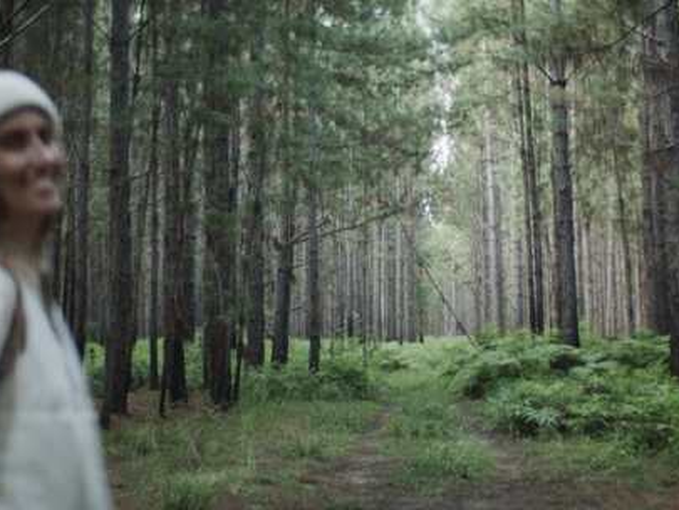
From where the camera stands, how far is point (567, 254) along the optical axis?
54.1 ft

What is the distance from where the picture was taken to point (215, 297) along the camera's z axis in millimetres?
12897

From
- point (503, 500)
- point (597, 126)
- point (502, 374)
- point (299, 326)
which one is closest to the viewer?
point (503, 500)

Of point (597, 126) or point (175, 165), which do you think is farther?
point (175, 165)

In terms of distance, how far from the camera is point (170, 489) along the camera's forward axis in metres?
6.97

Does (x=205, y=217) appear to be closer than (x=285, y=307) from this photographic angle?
Yes

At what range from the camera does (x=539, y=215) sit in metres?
19.9

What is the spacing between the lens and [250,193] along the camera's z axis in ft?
45.9

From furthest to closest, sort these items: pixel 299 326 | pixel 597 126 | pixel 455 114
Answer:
pixel 299 326, pixel 455 114, pixel 597 126

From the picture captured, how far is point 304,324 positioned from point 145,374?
30.1 meters

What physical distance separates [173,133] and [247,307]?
3029 mm

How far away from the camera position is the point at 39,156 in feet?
5.96

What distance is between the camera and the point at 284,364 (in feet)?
60.6

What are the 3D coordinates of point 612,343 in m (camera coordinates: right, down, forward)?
(5.97, 1.93, 17.15)

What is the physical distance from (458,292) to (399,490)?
6098cm

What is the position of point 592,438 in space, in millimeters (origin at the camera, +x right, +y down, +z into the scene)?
(3161, 2295, 9813)

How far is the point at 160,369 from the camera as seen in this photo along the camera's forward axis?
2049 cm

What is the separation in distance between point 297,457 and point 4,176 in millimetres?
7930

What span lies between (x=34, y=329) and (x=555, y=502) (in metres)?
6.18

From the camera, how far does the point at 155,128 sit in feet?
37.7

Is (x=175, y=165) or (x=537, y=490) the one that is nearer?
(x=537, y=490)

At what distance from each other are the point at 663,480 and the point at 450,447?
243cm

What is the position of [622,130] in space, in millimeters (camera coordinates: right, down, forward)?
(6094, -2689, 16854)
